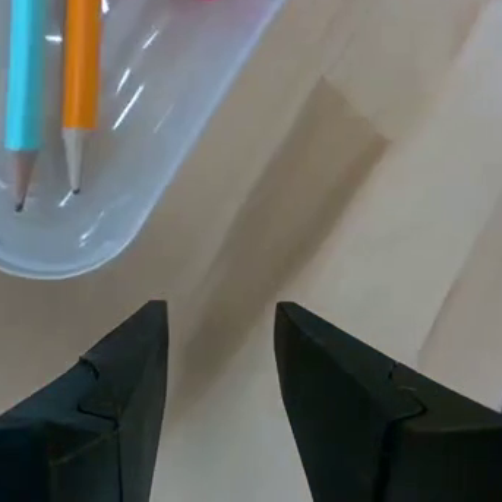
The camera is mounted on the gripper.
- Would panning the wrist camera slightly left bring the light blue pencil at [24, 84] nearer the image centre?
= yes
- To separate the light blue pencil at [24, 84] from the gripper, is it good advice to move the light blue pencil at [24, 84] toward the camera image's right?
= no
